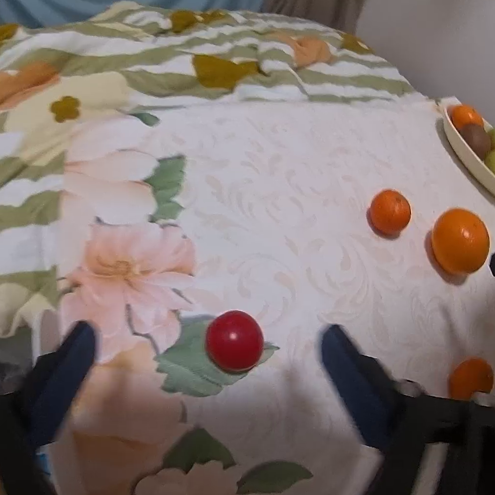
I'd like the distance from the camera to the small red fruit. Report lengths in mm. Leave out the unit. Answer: 147
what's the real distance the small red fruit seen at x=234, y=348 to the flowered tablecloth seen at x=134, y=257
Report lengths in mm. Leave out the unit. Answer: 91
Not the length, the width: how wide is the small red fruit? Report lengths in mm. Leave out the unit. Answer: 31
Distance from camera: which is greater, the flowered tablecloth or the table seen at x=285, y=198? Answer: table
